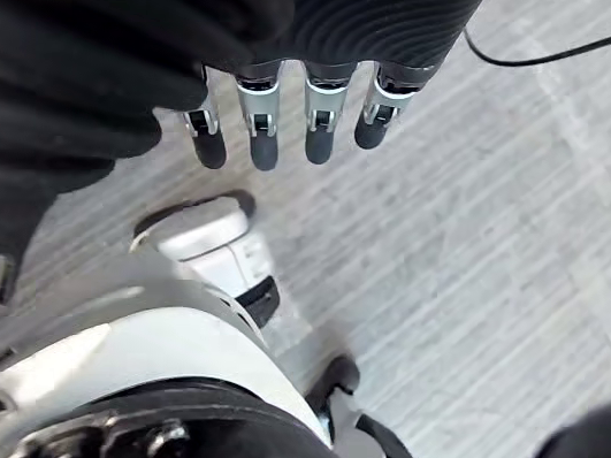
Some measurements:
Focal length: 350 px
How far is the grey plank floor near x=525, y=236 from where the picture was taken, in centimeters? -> That's 71.5cm.
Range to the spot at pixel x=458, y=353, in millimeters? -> About 679mm from the camera.
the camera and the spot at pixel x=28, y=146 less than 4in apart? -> Yes
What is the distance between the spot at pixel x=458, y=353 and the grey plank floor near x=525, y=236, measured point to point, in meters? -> They're about 0.267m apart.
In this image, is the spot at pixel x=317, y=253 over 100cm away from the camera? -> No
